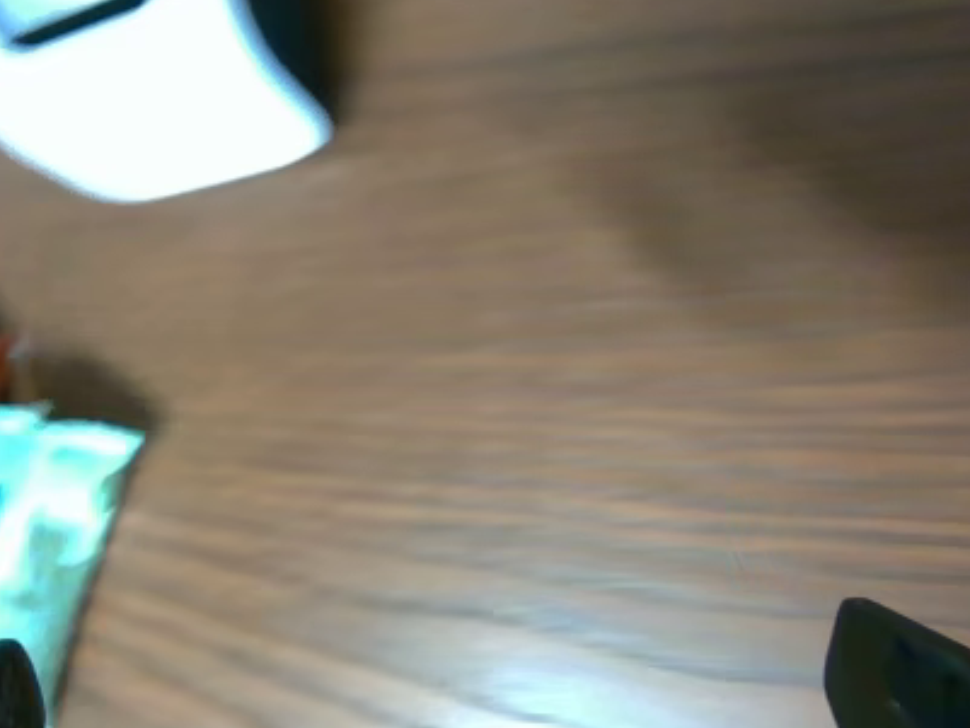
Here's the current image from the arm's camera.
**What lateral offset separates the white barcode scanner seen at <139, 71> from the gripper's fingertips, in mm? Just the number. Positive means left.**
71

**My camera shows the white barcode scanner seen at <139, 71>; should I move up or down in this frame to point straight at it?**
up

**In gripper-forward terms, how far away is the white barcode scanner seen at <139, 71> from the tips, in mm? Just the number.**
149

